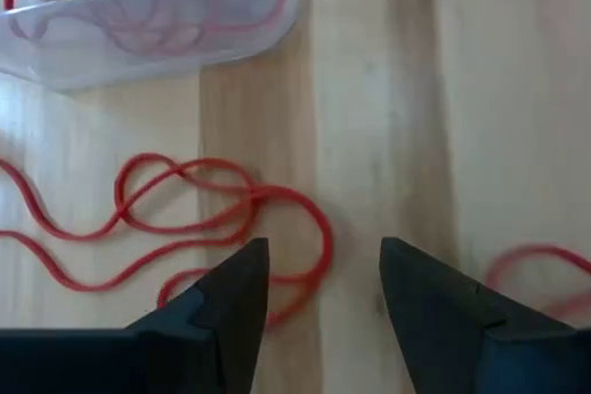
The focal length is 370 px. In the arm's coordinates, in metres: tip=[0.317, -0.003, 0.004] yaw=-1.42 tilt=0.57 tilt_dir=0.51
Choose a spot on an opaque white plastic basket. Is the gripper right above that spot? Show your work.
Opaque white plastic basket: pixel (137, 30)
Spot straight below the gripper: (335, 256)
Gap right in the picture ~ -0.076 m
Gap up in the picture ~ 0.088 m
Picture right, in the arm's axes = (cos(yaw), sin(yaw)) = (cos(-1.42), sin(-1.42)) = (0.150, -0.989)
Picture up, in the arm's axes = (-sin(yaw), cos(yaw)) = (0.989, 0.150)
Move = gap right * picture right + gap up * picture up = -0.076 * (0.150, -0.989) + 0.088 * (0.989, 0.150) = (0.076, 0.088) m
Goal = tip + move = (0.317, -0.003) + (0.076, 0.088) = (0.393, 0.085) m
Length of the move = sqrt(0.076**2 + 0.088**2) = 0.116 m
Lined up (within 0.02 m)? 0.116 >= 0.02, so no
